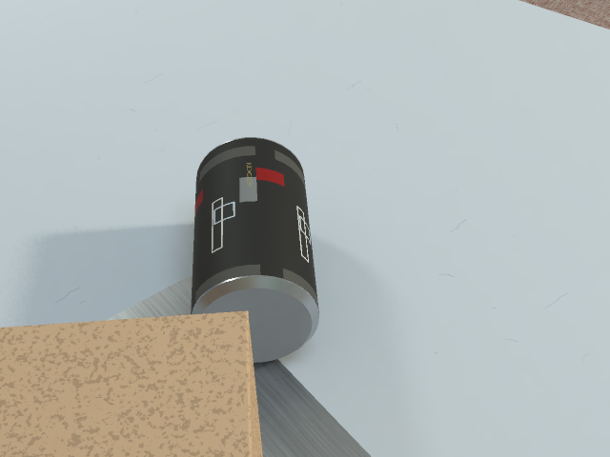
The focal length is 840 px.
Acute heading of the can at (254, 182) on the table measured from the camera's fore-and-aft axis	3 degrees
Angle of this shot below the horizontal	43 degrees
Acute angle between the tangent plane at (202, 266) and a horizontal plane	51 degrees
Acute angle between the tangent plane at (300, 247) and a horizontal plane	53 degrees
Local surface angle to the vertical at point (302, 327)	0 degrees
